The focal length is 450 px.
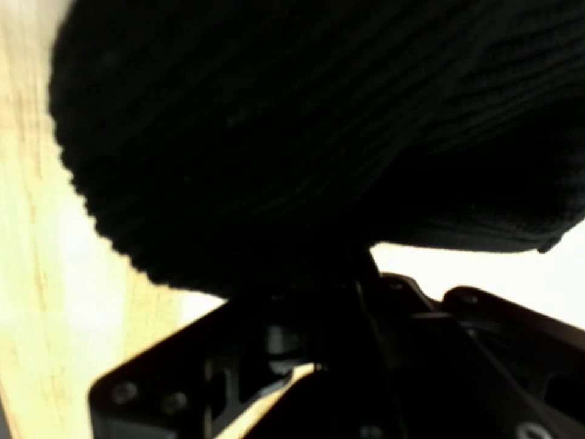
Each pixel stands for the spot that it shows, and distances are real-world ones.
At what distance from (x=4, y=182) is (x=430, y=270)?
0.18 m

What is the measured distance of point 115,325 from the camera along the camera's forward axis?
21.6 centimetres

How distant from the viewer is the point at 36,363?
235 millimetres

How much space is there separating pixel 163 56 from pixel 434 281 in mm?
152

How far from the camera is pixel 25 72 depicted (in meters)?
0.13

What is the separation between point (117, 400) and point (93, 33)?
99 mm

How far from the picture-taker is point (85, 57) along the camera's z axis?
0.12 meters

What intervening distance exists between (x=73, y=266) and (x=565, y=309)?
23.0 centimetres

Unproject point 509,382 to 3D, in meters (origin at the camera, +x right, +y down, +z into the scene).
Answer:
(0.039, 0.029, 0.083)

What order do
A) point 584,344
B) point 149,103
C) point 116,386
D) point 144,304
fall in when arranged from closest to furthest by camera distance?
point 116,386 → point 584,344 → point 149,103 → point 144,304

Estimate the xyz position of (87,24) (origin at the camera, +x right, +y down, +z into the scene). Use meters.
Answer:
(-0.058, -0.055, 0.123)

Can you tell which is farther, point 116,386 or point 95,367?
point 95,367

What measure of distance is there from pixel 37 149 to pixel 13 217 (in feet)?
0.12

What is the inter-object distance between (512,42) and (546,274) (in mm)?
116

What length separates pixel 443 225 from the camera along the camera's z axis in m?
0.17

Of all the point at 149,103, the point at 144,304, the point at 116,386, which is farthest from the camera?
the point at 144,304

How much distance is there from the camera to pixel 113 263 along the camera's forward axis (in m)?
0.19

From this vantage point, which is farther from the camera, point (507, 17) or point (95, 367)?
point (95, 367)

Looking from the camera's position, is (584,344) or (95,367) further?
(95,367)

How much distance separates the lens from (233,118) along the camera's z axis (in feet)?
0.45

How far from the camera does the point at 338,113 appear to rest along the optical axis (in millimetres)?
139

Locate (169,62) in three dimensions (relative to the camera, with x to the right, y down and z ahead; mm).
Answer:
(-35, -44, 124)

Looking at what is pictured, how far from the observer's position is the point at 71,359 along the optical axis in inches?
9.19
